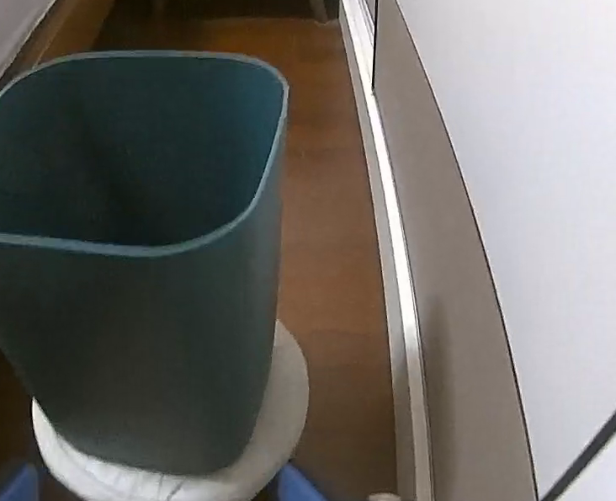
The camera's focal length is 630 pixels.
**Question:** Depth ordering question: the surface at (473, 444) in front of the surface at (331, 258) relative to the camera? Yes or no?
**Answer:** yes

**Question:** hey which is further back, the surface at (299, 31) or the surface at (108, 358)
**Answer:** the surface at (299, 31)

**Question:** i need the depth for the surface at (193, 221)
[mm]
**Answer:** about 565 millimetres

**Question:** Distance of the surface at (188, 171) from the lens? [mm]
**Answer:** about 533 millimetres

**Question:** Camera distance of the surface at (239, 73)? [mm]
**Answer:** about 465 millimetres

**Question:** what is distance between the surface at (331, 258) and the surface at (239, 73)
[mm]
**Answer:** about 493 millimetres

